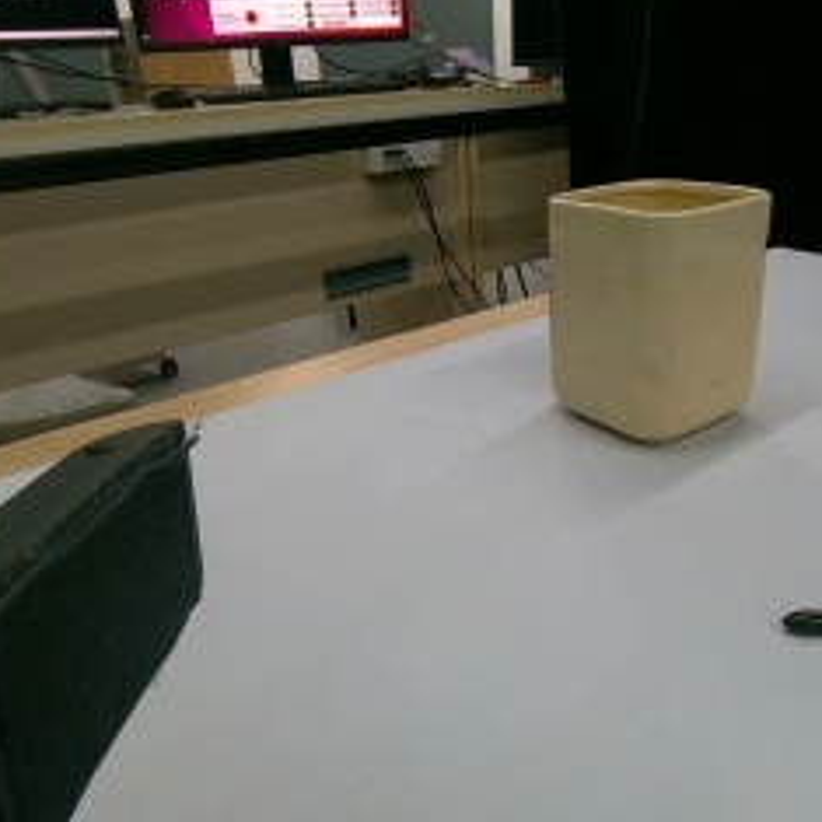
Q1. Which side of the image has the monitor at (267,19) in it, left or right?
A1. left

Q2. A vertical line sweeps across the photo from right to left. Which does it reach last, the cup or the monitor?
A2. the monitor

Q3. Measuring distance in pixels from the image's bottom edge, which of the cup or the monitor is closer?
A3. the cup

